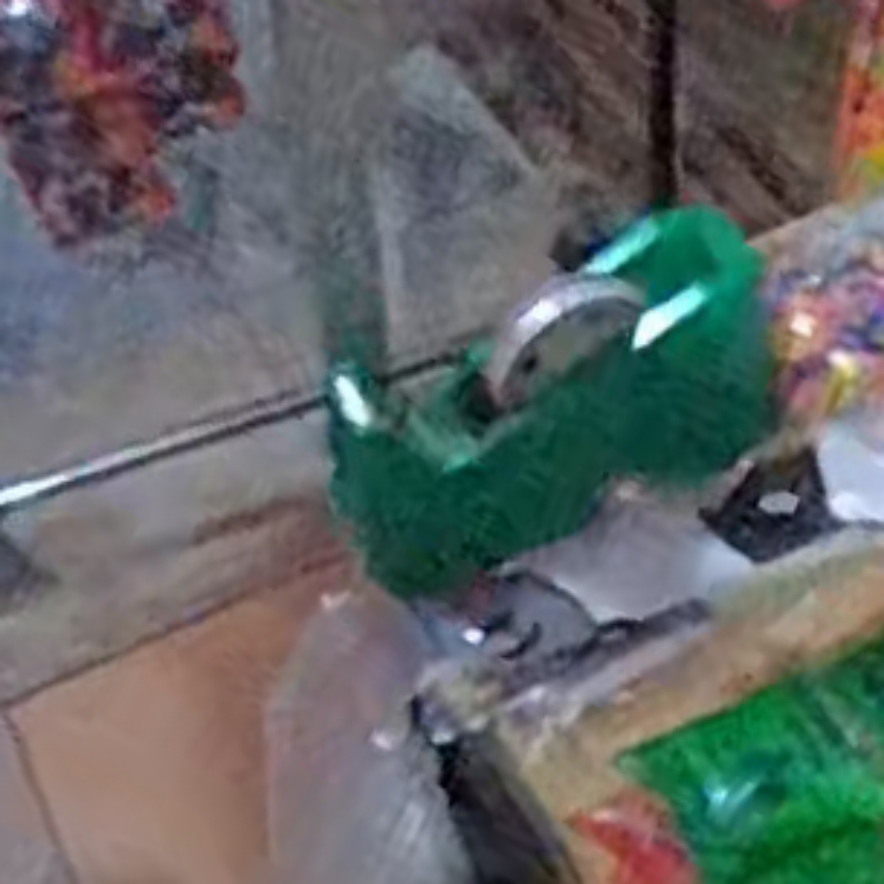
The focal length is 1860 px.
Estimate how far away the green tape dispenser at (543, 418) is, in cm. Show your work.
Opposite edges: (338, 515), (767, 304)
Physical span: about 21.0 cm
Span in the image = sqrt((767 - 338)^2 + (515 - 304)^2) = 478 px
Distance = focal length * physical span / span in the image = 1860 * 21.0 / 478 = 81.7 cm
